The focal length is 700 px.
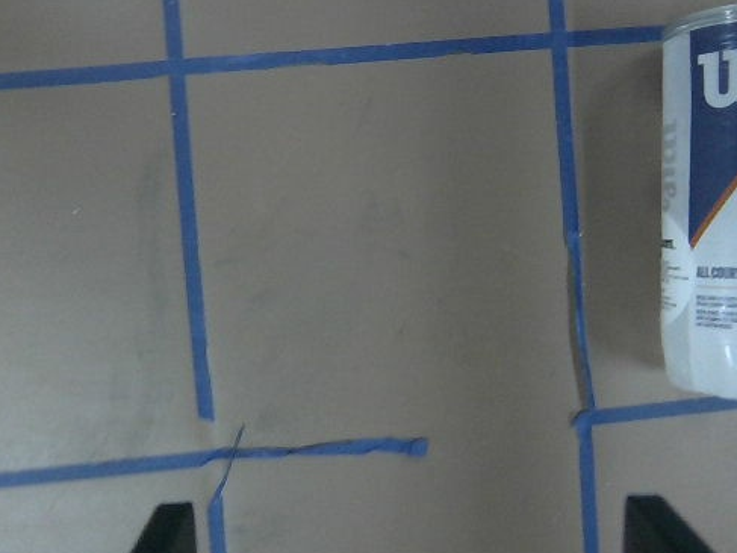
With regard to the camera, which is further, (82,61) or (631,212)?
(631,212)

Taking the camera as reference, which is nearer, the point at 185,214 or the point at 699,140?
the point at 699,140

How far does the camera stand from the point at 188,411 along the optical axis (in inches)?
17.08

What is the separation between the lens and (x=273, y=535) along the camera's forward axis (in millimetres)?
444

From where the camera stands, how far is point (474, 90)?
1.429 ft

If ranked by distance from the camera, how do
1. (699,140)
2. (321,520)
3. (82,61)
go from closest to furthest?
(699,140)
(82,61)
(321,520)

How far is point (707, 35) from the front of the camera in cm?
38.1

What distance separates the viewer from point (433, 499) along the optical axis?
452 mm

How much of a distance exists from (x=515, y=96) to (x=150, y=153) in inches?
8.94

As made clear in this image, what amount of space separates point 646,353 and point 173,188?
0.32 metres

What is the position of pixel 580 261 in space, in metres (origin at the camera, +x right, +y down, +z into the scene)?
(0.134, -0.010, 0.449)

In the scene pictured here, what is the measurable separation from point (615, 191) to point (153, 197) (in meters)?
0.29

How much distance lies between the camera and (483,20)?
43.3 centimetres

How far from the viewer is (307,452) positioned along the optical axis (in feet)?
1.45

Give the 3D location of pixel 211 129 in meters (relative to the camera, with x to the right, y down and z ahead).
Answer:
(-0.096, -0.089, 0.423)

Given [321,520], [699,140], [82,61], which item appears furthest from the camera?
[321,520]

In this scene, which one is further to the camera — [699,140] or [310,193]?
[310,193]

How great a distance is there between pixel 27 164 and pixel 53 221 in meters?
0.04

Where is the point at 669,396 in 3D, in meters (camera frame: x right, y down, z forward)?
(0.195, 0.077, 0.461)

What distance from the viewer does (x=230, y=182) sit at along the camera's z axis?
16.79 inches

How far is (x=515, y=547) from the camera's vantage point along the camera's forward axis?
45.9 cm

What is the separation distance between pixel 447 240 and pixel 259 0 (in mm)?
185

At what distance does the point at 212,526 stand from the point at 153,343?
12.1 cm
